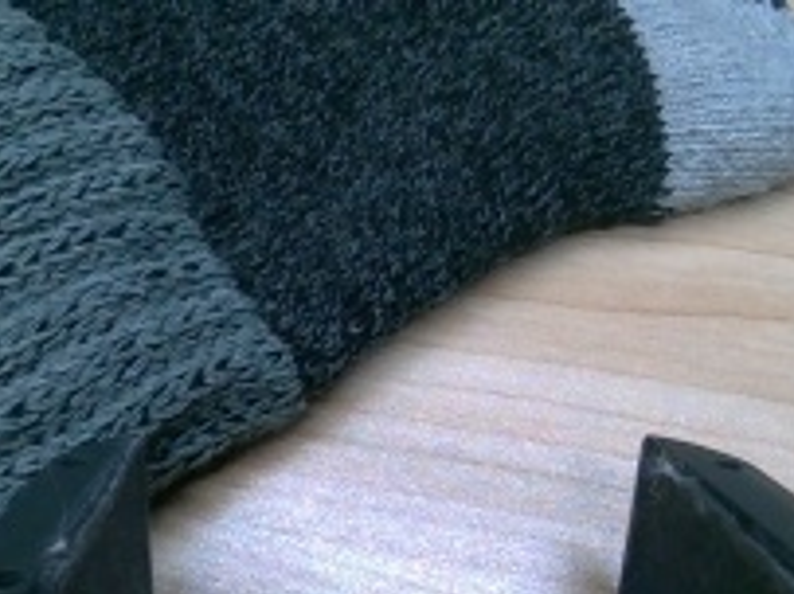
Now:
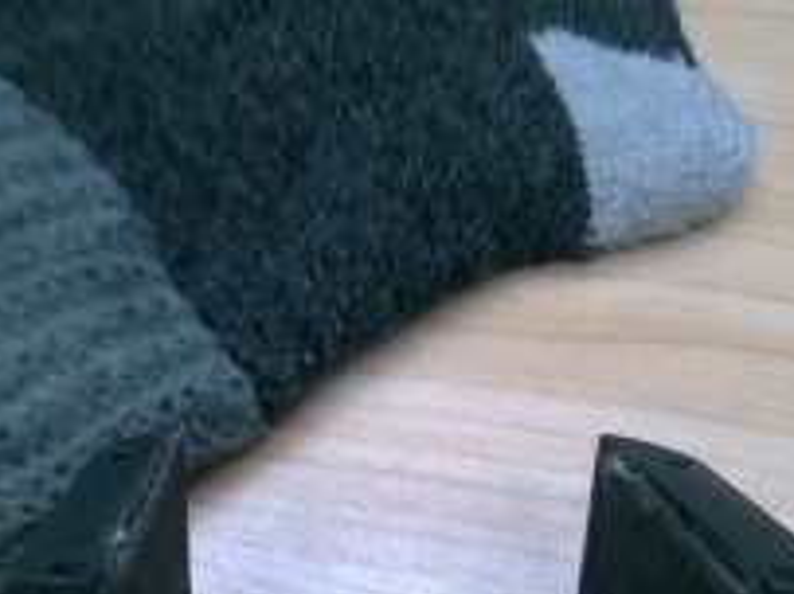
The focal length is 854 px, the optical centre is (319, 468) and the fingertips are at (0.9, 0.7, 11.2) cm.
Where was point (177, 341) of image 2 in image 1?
[211, 308]
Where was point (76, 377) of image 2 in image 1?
[99, 346]
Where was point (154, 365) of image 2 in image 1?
[186, 334]
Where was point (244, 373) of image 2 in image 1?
[284, 344]
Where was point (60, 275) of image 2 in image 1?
[82, 231]
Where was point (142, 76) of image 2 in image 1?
[174, 9]
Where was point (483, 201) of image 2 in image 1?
[548, 156]
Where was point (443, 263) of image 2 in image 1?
[504, 225]
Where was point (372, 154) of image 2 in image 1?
[426, 101]
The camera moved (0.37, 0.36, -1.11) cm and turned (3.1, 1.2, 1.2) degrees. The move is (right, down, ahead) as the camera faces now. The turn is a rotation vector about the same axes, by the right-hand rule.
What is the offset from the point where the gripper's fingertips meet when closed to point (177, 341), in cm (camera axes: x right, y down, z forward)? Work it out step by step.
Match in image 1: (211, 308)
Lens distortion: small, but the parallax is too slight for a reliable depth
Estimated depth ≈ 12.8 cm
Right of the camera = (x - centre x) * depth / focal length = (177 - 319) * 12.8 / 854 = -2.1 cm
Down from the camera = (y - centre y) * depth / focal length = (341 - 468) * 12.8 / 854 = -1.9 cm
Offset = (right, down, depth) - fingertips = (-2.1, -1.9, 12.8) - (0.9, 0.7, 11.2) = (-3.0, -2.6, 1.6) cm
Is that point where the fingertips would close? no
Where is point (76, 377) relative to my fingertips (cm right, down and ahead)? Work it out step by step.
Match in image 1: (99, 346)
Lens distortion: small
With the camera's turn undone = (99, 346) rotated by (-3.1, -1.2, -1.2) degrees = (79, 397)
Disparity in y = 397 - 377 = 20 px
Pixels from centre = 397 - 468 = -71 px
Depth = (focal length * move down - pixels from centre * move ahead) / disparity = (854 * 0.36 - (-71) * (-1.11)) / 20 = (307.44 - 78.81) / 20 = 228.63 / 20 = 11.4 cm
Right of the camera = (x - centre x) * depth / focal length = (76 - 319) * 11.4 / 854 = -3.2 cm
Down from the camera = (y - centre y) * depth / focal length = (377 - 468) * 11.4 / 854 = -1.2 cm
Offset = (right, down, depth) - fingertips = (-3.2, -1.2, 11.4) - (0.9, 0.7, 11.2) = (-4.1, -1.9, 0.2) cm
Is that point where the fingertips would close? maybe
